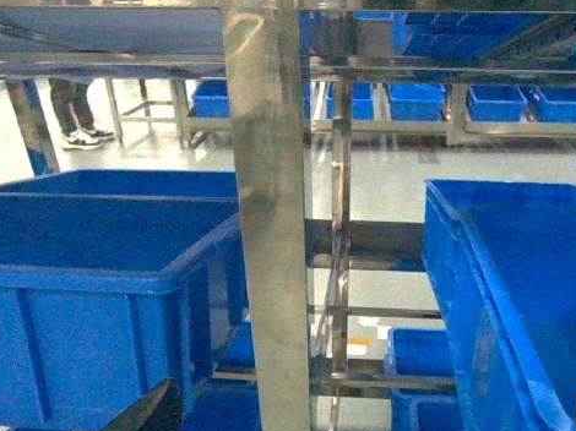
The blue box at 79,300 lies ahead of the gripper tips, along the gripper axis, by 0.286 m.
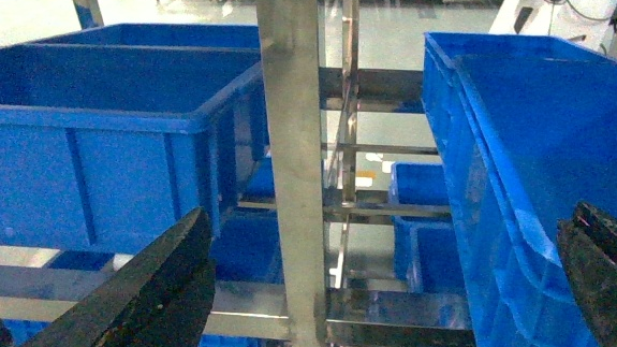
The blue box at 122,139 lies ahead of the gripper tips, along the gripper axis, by 0.285 m.
